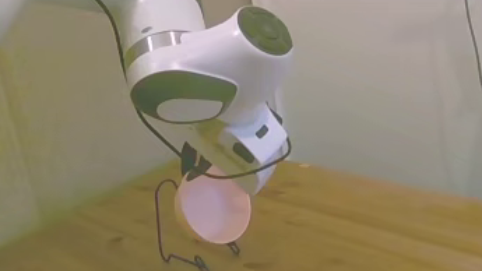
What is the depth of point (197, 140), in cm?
74.6
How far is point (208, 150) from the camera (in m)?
0.74
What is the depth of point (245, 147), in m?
0.67
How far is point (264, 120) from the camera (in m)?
0.70
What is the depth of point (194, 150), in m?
0.78
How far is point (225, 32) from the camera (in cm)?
57.3
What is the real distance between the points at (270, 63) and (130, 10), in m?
0.17
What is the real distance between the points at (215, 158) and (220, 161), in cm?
0.7
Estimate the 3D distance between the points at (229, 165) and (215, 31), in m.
0.23
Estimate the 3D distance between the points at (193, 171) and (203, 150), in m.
0.07
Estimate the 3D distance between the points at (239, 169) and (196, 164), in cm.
9.5
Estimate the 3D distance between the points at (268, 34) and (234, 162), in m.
0.22
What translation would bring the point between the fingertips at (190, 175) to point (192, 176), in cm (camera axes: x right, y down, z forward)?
0.6, -0.2, -2.2
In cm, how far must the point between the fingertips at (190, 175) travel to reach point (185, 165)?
3.4
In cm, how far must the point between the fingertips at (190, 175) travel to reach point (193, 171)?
3.6
